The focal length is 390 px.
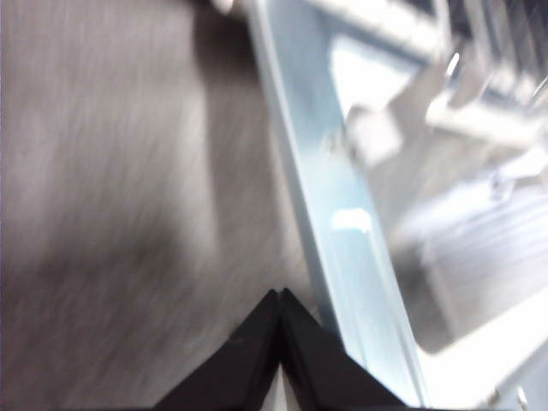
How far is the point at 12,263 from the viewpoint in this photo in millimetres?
106

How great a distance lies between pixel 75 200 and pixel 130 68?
53mm

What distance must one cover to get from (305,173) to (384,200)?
0.320ft

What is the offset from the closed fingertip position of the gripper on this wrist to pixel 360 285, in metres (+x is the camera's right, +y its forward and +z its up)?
(0.027, 0.012, 0.002)

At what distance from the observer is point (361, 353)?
0.410ft

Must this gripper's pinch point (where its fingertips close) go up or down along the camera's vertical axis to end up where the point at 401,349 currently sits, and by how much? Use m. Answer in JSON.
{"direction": "down", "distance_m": 0.026}

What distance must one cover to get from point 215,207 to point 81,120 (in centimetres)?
5.5

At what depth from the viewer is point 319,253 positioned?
12.3 cm

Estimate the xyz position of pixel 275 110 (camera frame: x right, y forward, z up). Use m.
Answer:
(-0.002, 0.134, 0.033)

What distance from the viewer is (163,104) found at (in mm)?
146

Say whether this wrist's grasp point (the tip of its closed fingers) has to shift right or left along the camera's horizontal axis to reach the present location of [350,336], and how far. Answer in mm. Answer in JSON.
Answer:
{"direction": "right", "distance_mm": 21}

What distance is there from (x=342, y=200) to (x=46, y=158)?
0.098 meters

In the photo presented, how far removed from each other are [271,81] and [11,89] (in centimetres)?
7.8

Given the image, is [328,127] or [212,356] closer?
[212,356]

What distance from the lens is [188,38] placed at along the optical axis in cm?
15.9

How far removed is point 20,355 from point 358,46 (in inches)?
7.02

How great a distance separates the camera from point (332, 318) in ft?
0.392

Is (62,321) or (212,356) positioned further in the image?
(62,321)

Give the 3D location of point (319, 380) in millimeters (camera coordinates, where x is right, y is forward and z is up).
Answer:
(7, 72, -32)

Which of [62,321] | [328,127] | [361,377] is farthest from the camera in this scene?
[328,127]

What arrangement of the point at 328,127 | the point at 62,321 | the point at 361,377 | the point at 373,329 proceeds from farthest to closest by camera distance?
the point at 328,127 > the point at 373,329 > the point at 62,321 > the point at 361,377

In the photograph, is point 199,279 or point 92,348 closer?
point 92,348

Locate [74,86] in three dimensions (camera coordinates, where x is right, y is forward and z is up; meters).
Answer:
(-0.066, 0.126, 0.038)

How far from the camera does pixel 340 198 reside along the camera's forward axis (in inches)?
5.69

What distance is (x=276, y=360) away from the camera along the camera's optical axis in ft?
0.345

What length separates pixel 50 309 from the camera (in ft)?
0.360

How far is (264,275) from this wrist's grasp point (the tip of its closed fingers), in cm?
4.0
